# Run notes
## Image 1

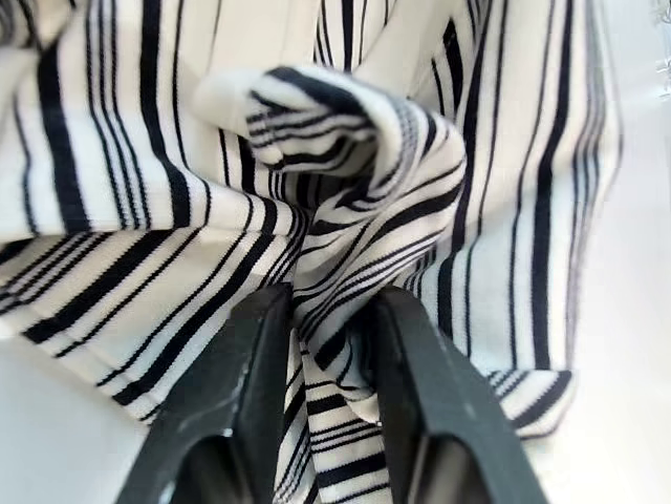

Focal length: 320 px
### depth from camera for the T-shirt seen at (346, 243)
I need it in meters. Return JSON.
{"estimate_m": 0.084}

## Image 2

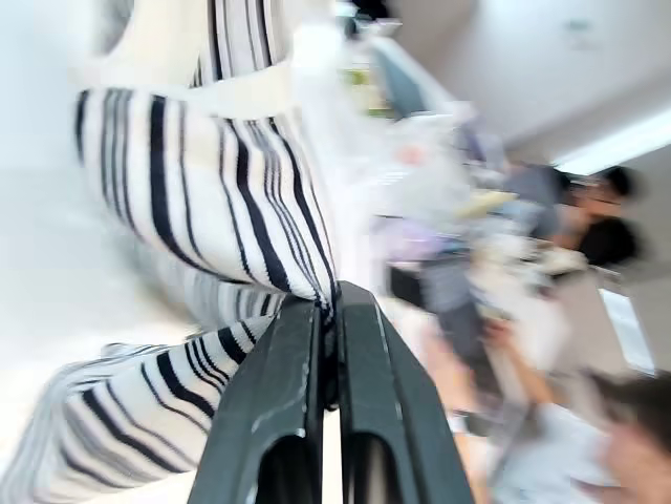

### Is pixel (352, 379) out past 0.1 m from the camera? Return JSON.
{"estimate": false}

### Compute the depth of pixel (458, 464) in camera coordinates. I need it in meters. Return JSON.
{"estimate_m": 0.053}

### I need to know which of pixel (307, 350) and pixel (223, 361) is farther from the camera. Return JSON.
{"estimate": "pixel (223, 361)"}

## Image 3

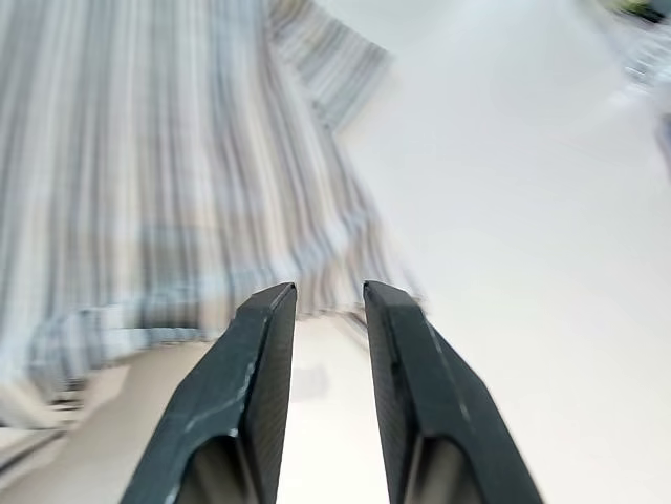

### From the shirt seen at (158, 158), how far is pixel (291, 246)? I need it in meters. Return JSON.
{"estimate_m": 0.090}

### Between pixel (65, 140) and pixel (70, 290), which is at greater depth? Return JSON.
{"estimate": "pixel (65, 140)"}

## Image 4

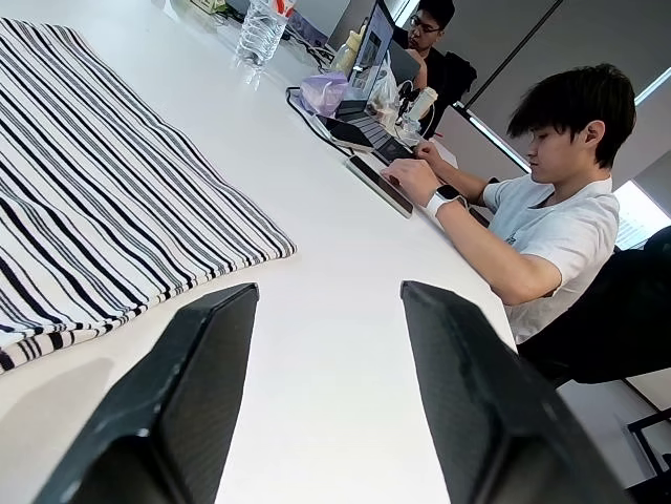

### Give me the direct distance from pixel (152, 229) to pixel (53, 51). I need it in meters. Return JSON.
{"estimate_m": 0.231}

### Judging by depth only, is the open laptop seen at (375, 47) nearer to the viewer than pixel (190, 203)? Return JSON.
{"estimate": false}

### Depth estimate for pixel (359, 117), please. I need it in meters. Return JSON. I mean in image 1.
{"estimate_m": 0.061}

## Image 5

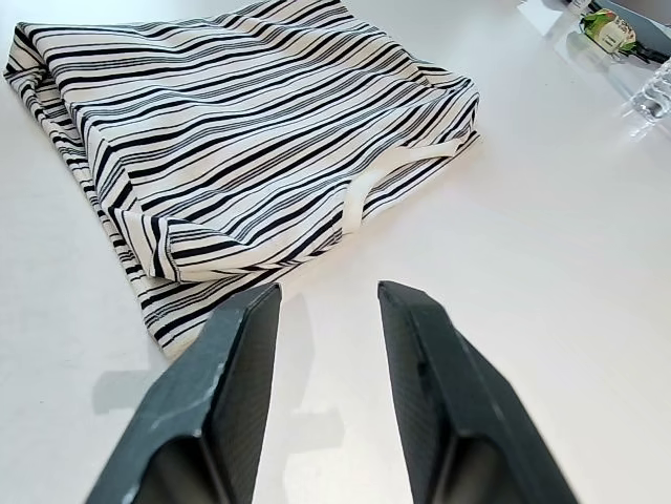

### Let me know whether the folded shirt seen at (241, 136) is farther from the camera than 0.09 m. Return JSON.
{"estimate": true}

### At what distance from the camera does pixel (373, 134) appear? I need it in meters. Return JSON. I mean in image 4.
{"estimate_m": 0.747}

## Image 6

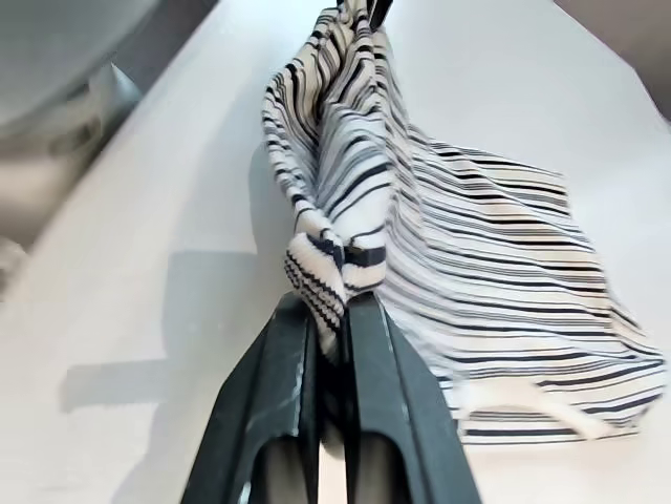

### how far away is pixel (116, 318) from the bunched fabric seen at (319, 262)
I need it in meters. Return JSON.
{"estimate_m": 0.104}

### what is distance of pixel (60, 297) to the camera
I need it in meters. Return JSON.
{"estimate_m": 0.125}

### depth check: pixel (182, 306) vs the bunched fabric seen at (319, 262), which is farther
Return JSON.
{"estimate": "pixel (182, 306)"}

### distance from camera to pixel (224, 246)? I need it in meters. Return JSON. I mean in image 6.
{"estimate_m": 0.158}

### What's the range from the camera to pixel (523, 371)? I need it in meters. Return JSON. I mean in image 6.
{"estimate_m": 0.178}

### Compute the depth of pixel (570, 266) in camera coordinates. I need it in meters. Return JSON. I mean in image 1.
{"estimate_m": 0.086}

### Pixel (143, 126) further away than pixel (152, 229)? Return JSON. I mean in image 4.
{"estimate": true}

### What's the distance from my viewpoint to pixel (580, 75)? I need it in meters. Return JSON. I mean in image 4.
{"estimate_m": 0.655}

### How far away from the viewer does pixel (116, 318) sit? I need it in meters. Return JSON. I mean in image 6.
{"estimate_m": 0.128}

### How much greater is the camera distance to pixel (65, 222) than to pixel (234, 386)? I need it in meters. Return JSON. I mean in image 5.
{"estimate_m": 0.101}

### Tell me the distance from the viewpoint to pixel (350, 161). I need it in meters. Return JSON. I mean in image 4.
{"estimate_m": 0.518}

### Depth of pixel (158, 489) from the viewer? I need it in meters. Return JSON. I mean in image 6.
{"estimate_m": 0.112}

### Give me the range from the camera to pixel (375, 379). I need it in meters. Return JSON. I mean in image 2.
{"estimate_m": 0.060}

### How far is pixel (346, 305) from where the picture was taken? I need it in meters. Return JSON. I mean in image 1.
{"estimate_m": 0.083}

